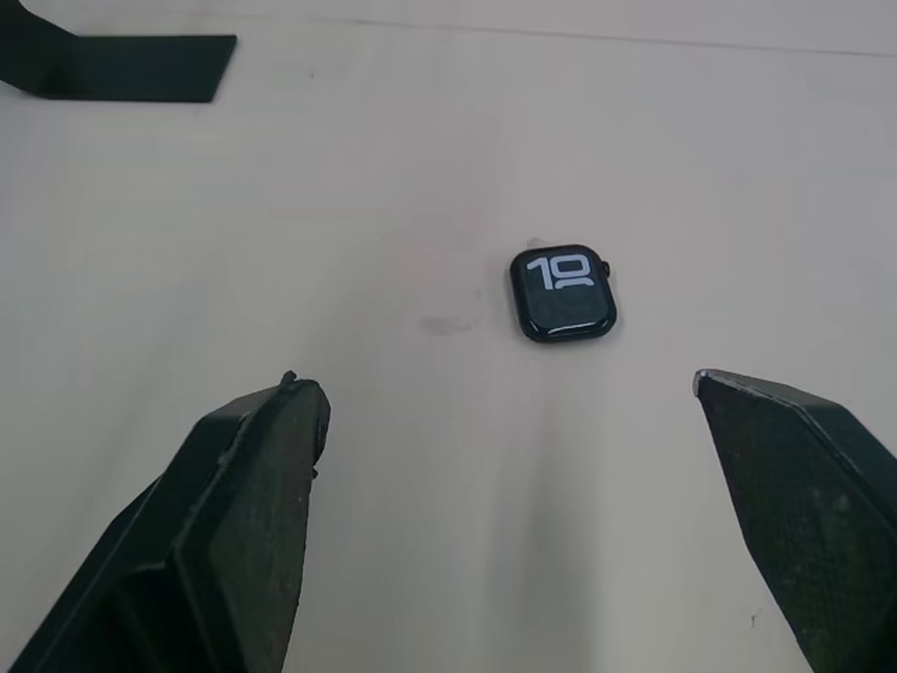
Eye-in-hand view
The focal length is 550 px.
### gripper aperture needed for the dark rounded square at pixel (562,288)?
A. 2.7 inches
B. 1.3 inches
B. 1.3 inches

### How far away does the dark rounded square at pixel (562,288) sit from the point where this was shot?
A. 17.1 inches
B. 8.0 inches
B. 8.0 inches

